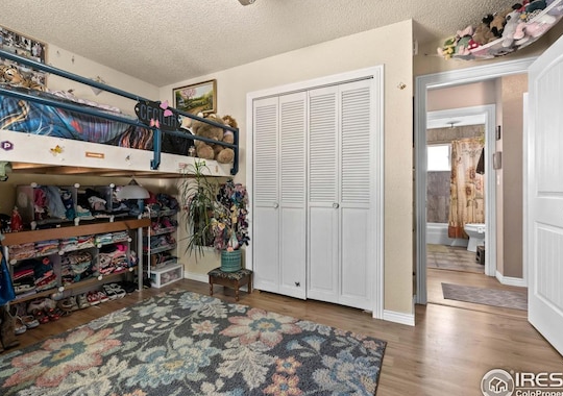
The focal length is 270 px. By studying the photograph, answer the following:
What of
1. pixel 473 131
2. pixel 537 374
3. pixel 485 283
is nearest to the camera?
pixel 537 374

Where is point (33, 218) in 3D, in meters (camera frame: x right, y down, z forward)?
(-2.08, 0.17, 2.24)

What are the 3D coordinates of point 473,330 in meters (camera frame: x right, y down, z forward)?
(1.45, 1.01, 2.10)

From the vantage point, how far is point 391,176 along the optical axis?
7.57 feet

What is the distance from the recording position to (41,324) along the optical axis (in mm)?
2165

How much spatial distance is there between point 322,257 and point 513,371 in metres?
1.43

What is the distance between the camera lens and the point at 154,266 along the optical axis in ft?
10.4

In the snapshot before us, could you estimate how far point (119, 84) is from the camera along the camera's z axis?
10.1 feet

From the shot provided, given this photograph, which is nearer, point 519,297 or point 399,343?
point 399,343

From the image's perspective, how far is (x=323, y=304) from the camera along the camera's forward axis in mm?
2567

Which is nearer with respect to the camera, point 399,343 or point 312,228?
point 399,343

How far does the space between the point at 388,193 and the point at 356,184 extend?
10.9 inches

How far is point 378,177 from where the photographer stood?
7.63 ft

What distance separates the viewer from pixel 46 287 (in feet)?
7.43

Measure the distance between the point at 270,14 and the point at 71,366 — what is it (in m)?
2.76

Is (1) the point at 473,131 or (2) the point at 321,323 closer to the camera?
(2) the point at 321,323

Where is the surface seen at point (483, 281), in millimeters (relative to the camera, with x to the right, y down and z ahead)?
(2318, 966, 3191)

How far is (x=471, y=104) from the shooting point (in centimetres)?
345

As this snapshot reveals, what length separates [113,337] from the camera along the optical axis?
1937 millimetres

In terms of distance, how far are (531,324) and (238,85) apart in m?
3.41

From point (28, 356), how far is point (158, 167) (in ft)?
4.82

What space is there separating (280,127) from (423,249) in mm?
1833

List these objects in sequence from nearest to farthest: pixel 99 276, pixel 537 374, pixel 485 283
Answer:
pixel 537 374
pixel 99 276
pixel 485 283
